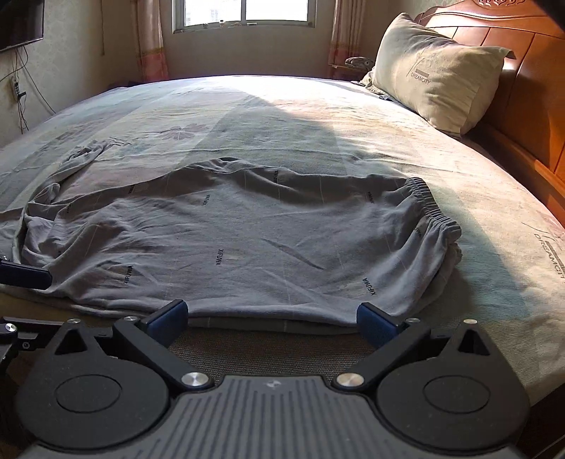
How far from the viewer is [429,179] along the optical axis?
0.350 metres

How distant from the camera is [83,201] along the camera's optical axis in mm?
261

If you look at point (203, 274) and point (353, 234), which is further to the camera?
point (353, 234)

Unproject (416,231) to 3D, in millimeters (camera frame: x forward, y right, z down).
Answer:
(218, 132, -11)

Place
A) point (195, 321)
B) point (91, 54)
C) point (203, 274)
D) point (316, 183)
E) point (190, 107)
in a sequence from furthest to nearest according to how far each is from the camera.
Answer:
point (91, 54), point (190, 107), point (316, 183), point (203, 274), point (195, 321)

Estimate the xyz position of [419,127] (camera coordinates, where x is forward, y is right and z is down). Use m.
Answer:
(0.575, 0.386, -0.306)

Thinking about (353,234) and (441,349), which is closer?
(441,349)

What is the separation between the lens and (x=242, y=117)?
53.3 cm

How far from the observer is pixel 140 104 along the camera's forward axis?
73.1 centimetres

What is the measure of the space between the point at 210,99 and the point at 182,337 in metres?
0.756

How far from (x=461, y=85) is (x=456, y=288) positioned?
0.658m

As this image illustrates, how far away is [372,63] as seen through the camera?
4.826 ft

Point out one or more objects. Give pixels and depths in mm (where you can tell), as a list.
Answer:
- beige pillow [434, 71]: 544 mm
- screen [17, 21]
- window [240, 13]
- trousers [265, 240]: 233 mm

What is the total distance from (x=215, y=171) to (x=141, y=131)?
343mm

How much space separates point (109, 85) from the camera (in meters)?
2.000

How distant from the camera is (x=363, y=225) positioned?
0.247 meters

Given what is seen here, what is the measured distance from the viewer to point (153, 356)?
6.2 cm

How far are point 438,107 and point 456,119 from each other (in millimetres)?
65
